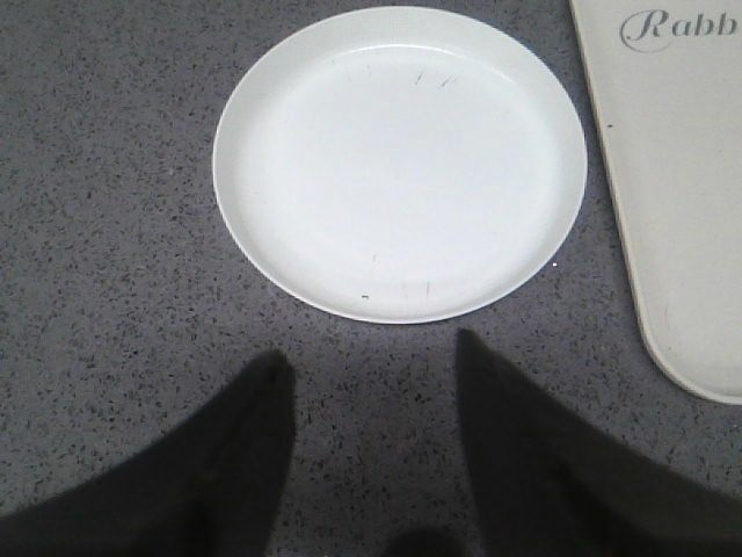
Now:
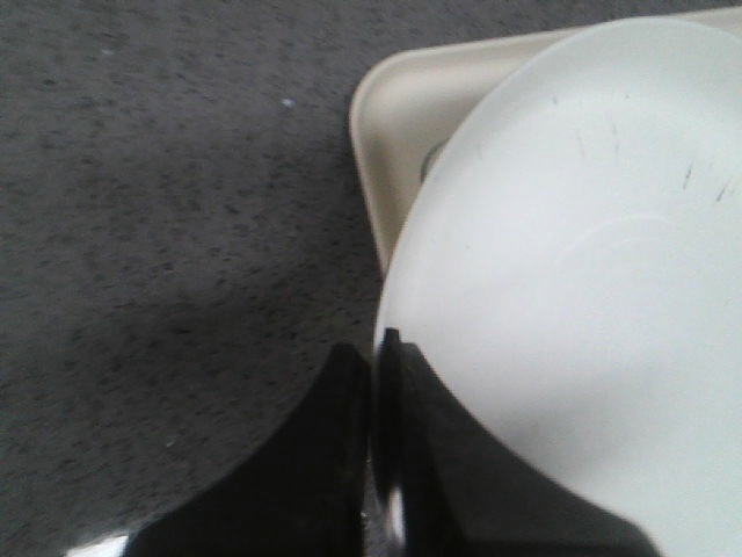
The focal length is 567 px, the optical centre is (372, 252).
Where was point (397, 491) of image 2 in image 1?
on the gripper
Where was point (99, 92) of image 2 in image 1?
out of view
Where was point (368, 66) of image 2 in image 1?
out of view
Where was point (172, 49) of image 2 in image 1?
out of view
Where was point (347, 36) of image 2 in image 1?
out of view
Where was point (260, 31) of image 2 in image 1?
out of view
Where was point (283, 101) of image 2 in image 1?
out of view
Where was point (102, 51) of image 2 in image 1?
out of view
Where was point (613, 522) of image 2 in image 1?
on the gripper
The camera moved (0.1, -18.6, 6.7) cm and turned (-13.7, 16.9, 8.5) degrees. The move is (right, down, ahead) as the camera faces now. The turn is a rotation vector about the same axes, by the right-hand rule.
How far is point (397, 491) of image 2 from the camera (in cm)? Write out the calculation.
Match in image 1: it moves with the camera, so can't triangulate
Estimated depth: about 8.9 cm
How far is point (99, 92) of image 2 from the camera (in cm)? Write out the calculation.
Match in image 1: out of view, so can't triangulate
Estimated depth: about 22.9 cm
